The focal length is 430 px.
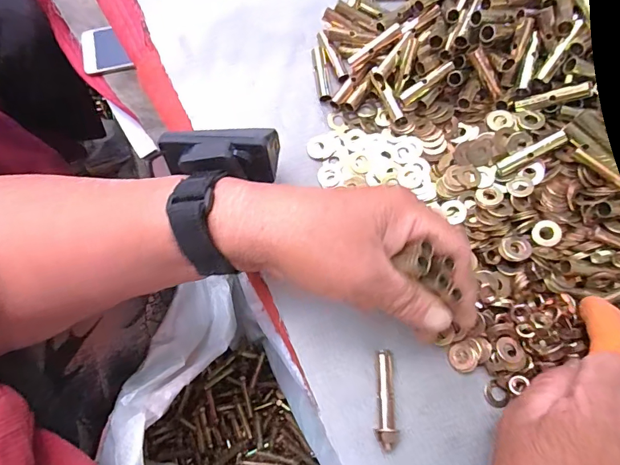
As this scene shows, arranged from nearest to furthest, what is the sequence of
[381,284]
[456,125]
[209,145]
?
[381,284] → [209,145] → [456,125]

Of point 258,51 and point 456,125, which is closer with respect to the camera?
point 456,125

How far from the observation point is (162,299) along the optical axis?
37.7 centimetres

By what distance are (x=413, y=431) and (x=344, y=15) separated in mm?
297

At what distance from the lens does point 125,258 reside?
0.789 ft

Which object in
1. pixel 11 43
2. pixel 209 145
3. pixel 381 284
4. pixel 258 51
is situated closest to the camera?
pixel 381 284

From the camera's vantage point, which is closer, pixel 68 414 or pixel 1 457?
pixel 1 457

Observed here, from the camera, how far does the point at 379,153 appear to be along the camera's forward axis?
1.008ft

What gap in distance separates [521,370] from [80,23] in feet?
2.179

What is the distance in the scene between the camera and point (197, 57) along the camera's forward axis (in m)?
0.334

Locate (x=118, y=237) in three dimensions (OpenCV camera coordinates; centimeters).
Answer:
(-10.5, 0.3, 23.6)

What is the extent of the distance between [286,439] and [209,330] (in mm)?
205

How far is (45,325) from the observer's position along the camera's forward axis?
0.279m

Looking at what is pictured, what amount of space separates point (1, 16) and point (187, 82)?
1.485 ft

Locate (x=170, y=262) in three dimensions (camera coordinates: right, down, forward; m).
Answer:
(-0.079, 0.017, 0.241)

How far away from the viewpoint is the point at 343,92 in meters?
0.320

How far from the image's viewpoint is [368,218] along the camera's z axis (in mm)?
212

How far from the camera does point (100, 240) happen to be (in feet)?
0.784

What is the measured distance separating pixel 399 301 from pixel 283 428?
40.8cm

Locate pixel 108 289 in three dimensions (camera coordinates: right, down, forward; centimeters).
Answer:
(-12.1, 3.4, 25.8)

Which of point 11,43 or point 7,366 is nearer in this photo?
point 7,366

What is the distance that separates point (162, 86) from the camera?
33.3 centimetres

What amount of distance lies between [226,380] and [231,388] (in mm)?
14
